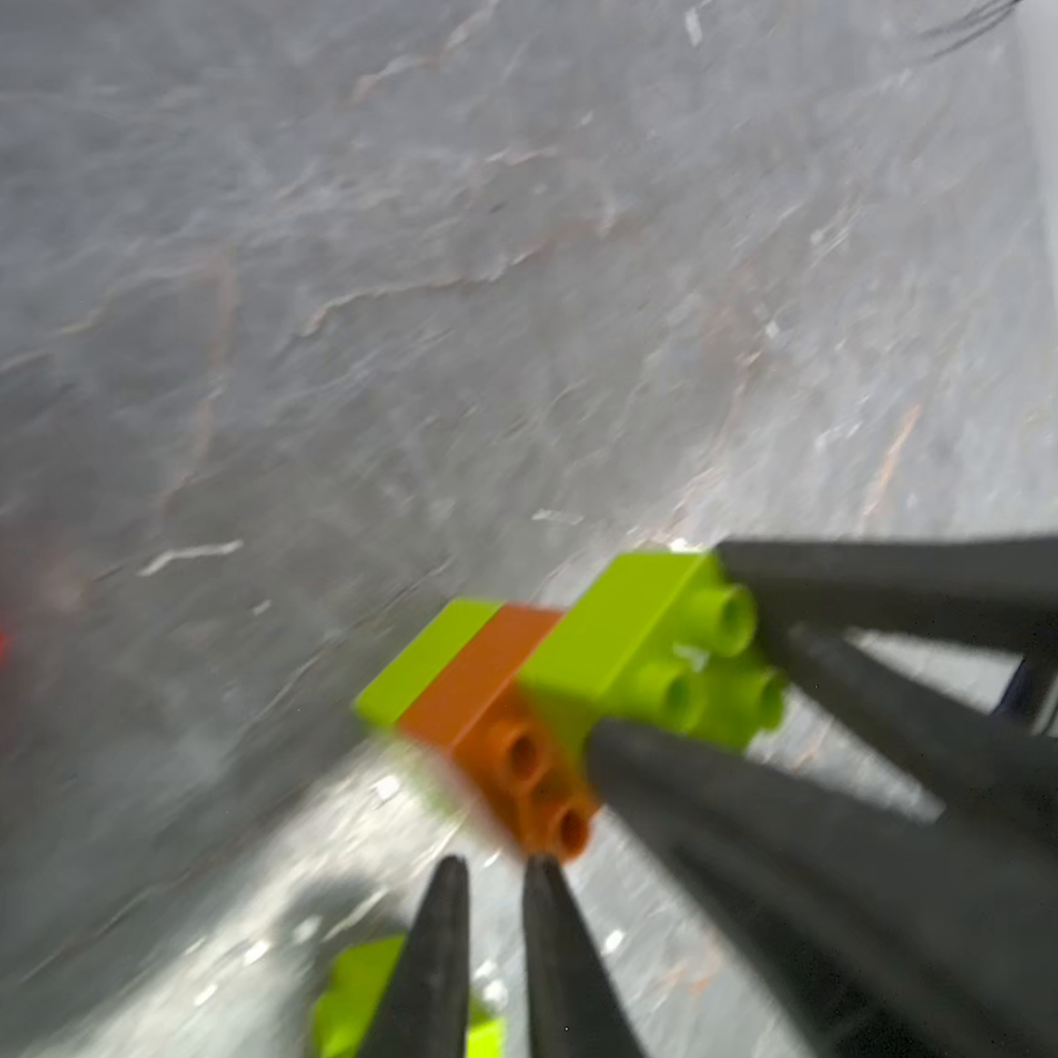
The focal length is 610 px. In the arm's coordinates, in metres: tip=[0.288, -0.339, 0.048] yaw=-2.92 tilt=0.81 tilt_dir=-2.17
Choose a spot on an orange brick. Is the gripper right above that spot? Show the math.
Orange brick: pixel (471, 716)
Going straight down, the gripper lands at: (378, 813)
Error right in the picture: about -0.002 m
Error up in the picture: about 0.025 m
Picture right, in the arm's axes = (cos(yaw), sin(yaw)) = (cos(-2.92), sin(-2.92)) = (-0.976, -0.220)
Picture up, in the arm's axes = (-sin(yaw), cos(yaw)) = (0.220, -0.976)
Move = error right * picture right + error up * picture up = -0.002 * (-0.976, -0.220) + 0.025 * (0.220, -0.976) = (0.007, -0.024) m
Goal = tip + move = (0.288, -0.339) + (0.007, -0.024) = (0.295, -0.363) m
Length of the move = sqrt(0.007^2 + (-0.024)^2) = 0.025 m
Lined up (within 0.02 m)? 0.025 >= 0.02, so no
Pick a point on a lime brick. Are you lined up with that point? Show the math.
Lime brick: pixel (647, 656)
Going straight down, the gripper lands at: (378, 813)
Error right in the picture: about 0.013 m
Error up in the picture: about 0.035 m
Picture right, in the arm's axes = (cos(yaw), sin(yaw)) = (cos(-2.92), sin(-2.92)) = (-0.976, -0.220)
Picture up, in the arm's axes = (-sin(yaw), cos(yaw)) = (0.220, -0.976)
Move = error right * picture right + error up * picture up = 0.013 * (-0.976, -0.220) + 0.035 * (0.220, -0.976) = (-0.005, -0.037) m
Goal = tip + move = (0.288, -0.339) + (-0.005, -0.037) = (0.283, -0.376) m
Length of the move = sqrt((-0.005)^2 + (-0.037)^2) = 0.037 m
Lined up (within 0.02 m)? 0.037 >= 0.02, so no
